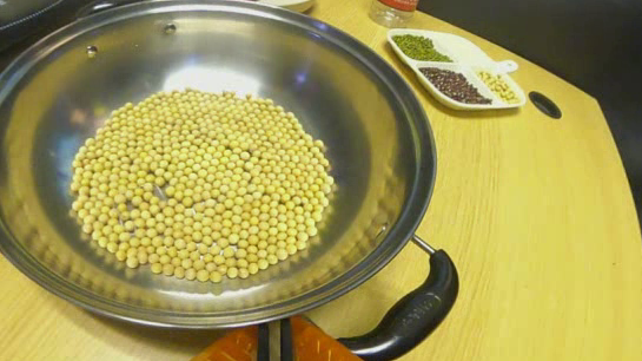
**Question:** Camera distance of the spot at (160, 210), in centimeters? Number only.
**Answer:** 20.1

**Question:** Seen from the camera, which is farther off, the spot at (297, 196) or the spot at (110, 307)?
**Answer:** spot at (297, 196)

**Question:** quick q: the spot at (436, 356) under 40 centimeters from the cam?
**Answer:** Yes

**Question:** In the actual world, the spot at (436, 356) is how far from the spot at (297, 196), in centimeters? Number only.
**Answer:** 14.3

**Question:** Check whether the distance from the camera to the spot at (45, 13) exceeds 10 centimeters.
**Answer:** Yes

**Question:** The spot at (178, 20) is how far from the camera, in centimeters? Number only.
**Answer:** 24.1

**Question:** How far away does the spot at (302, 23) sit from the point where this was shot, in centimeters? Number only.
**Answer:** 25.4

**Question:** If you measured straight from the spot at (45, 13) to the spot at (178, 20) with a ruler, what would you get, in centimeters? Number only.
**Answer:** 16.2

